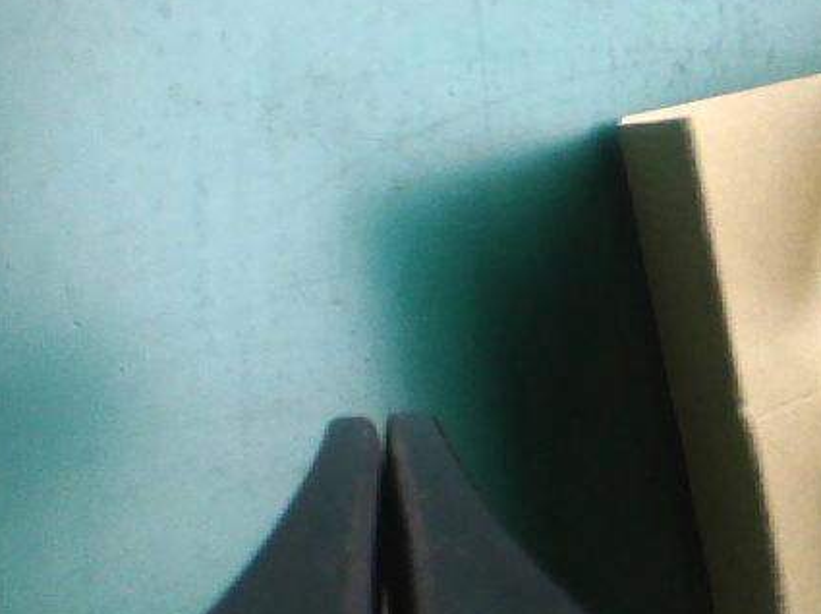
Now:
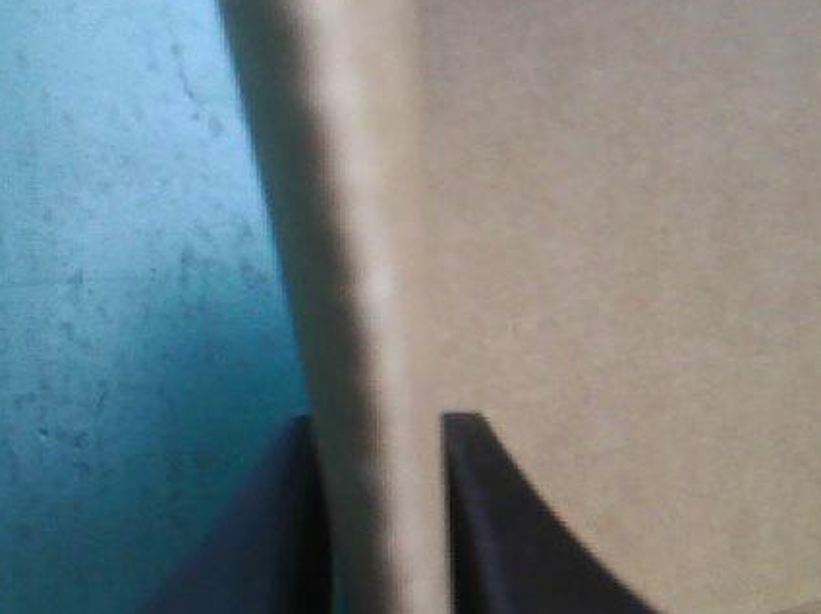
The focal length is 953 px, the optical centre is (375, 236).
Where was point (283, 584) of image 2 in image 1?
on the gripper
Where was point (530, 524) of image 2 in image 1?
on the gripper
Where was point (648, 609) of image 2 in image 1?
on the gripper
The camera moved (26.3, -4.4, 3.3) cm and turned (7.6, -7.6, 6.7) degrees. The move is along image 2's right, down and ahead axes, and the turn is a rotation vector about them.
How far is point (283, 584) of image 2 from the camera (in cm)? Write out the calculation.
Match in image 1: it moves with the camera, so can't triangulate
Estimated depth ≈ 8.0 cm
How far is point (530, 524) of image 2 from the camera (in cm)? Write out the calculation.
Match in image 1: it moves with the camera, so can't triangulate
Estimated depth ≈ 8.9 cm
